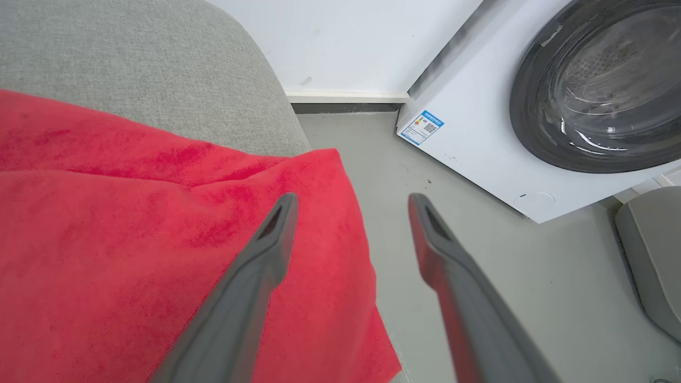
How far off is the spot at pixel column 565, row 29 from whoever took this picture, in centimeters? Answer in a sentence.
Answer:
From the viewpoint of this photo, the spot at pixel column 565, row 29 is 44.6 centimeters away.
From where the camera is, is the spot at pixel column 328, row 3 the more distant one compared to the spot at pixel column 599, row 182? True or false?
Answer:
false
The spot at pixel column 230, row 215 — depth, in centimeters? Answer in a sentence.
Answer:
The camera sees the spot at pixel column 230, row 215 at a depth of 15.4 centimeters.
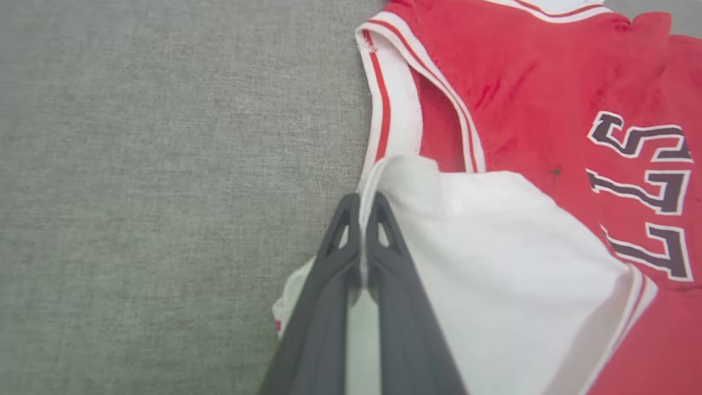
How far off is the spot at pixel column 59, row 310 from whoever took this picture, in centimeters? Answer in a sentence.
Answer:
From the viewpoint of this photo, the spot at pixel column 59, row 310 is 12.3 centimeters away.
From where the camera is, is the spot at pixel column 219, row 92 the more distant one compared to the spot at pixel column 129, row 209? True or false?
Answer:
true
The spot at pixel column 579, row 23 — depth, in centimeters? Answer in a sentence.
Answer:
The camera sees the spot at pixel column 579, row 23 at a depth of 20.5 centimeters.
